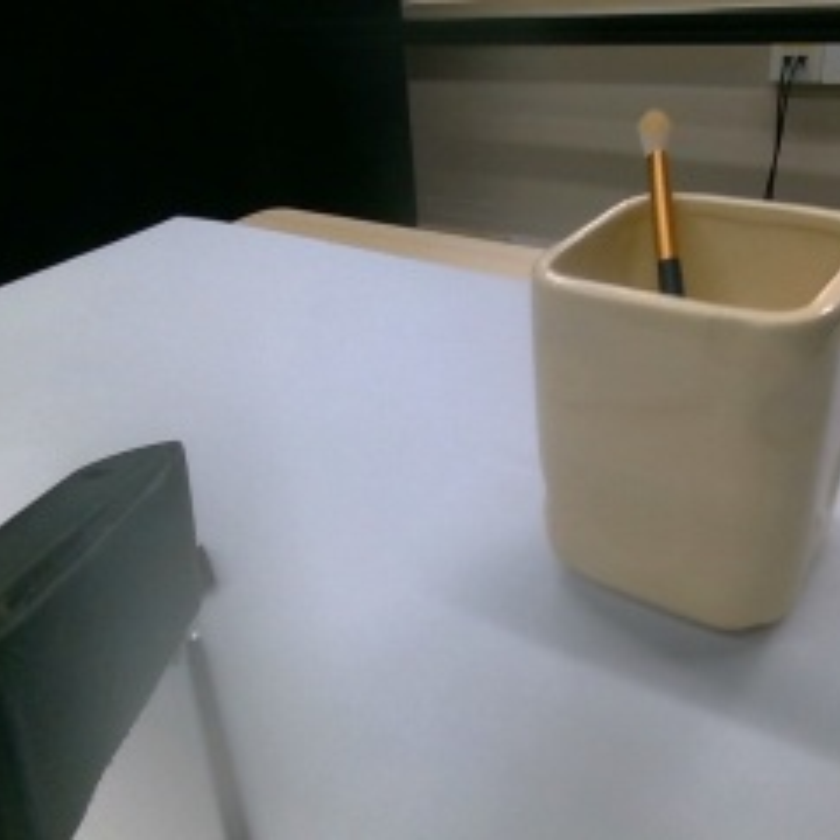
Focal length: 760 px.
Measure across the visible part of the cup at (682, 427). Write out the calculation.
Real size ≈ 13.1 cm
Endpoints: (657, 604), (717, 196)
Apparent size = √((717 - 657)² + (604 - 196)²) = 412 px
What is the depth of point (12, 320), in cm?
50.3
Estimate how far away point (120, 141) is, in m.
0.986
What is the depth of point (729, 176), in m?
1.431
